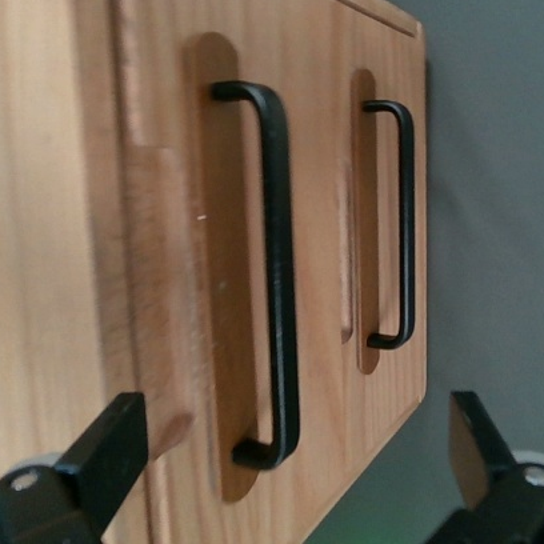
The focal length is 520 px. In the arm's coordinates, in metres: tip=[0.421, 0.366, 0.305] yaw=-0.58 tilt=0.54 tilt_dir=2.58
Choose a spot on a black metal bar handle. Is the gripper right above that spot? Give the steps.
Black metal bar handle: pixel (252, 454)
Where the gripper would land: (515, 239)
Gap right in the image ≈ -0.053 m
Gap up in the image ≈ -0.058 m
Image right, in the arm's axes = (cos(yaw), sin(yaw)) = (cos(-0.58), sin(-0.58)) = (0.836, -0.548)
Image up, in the arm's axes = (-sin(yaw), cos(yaw)) = (0.548, 0.836)
Move = gap right × image right + gap up × image up = -0.053 × (0.836, -0.548) + (-0.058) × (0.548, 0.836) = (-0.076, -0.019) m
Target = tip + move = (0.421, 0.366) + (-0.076, -0.019) = (0.345, 0.347) m
Length of the move = √((-0.076)² + (-0.019)²) = 0.078 m
Lined up (within 0.02 m)? 0.078 ≥ 0.02, so no
